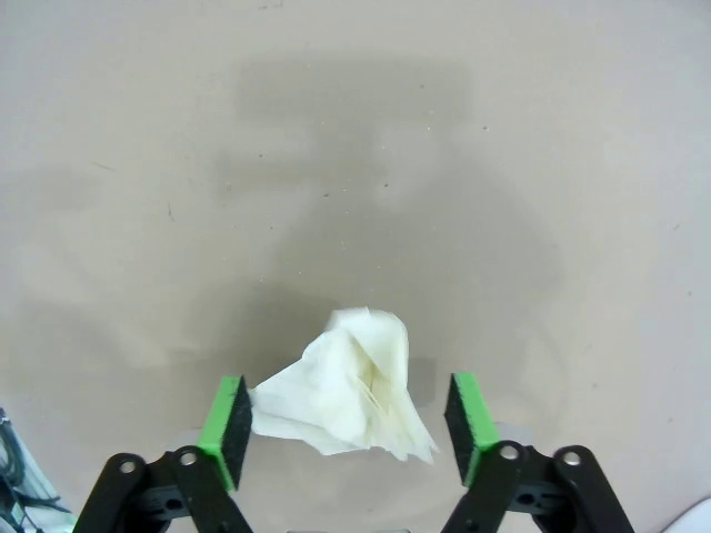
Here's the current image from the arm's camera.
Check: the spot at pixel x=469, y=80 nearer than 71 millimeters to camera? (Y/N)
N.
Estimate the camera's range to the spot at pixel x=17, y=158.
123 millimeters.
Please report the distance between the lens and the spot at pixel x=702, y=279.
153 millimeters.
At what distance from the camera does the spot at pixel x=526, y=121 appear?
129 millimeters.
